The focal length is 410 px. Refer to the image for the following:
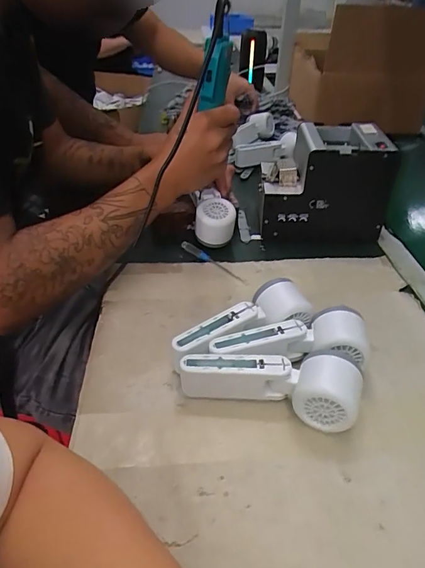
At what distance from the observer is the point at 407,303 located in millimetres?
514

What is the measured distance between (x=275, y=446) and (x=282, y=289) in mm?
170

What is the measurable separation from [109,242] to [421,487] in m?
0.398

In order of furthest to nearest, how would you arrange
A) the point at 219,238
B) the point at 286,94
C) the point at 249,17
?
the point at 249,17 > the point at 286,94 > the point at 219,238

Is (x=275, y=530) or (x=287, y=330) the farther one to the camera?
(x=287, y=330)

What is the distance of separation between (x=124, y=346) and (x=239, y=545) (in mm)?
231

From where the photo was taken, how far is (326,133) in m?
0.655

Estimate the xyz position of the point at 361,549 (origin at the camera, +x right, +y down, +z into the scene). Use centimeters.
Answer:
(11.1, 19.7, 30.4)

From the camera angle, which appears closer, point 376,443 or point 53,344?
point 376,443

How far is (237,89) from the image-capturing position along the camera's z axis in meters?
1.009

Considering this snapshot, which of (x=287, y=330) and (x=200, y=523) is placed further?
(x=287, y=330)

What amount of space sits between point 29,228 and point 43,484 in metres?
0.278

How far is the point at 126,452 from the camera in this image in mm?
357

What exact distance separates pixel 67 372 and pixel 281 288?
37.6 centimetres

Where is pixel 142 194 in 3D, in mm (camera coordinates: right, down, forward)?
(-87, -110, 508)

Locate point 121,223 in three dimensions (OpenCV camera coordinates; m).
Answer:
(-0.109, -0.071, 0.486)

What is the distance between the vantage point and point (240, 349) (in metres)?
0.402

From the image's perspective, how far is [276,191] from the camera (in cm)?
60.4

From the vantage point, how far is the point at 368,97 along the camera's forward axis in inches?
37.51

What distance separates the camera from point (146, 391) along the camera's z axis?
0.408 m

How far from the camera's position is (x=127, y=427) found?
373 millimetres

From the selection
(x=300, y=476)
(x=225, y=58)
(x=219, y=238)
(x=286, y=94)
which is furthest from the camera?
(x=286, y=94)

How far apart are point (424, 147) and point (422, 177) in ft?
0.497
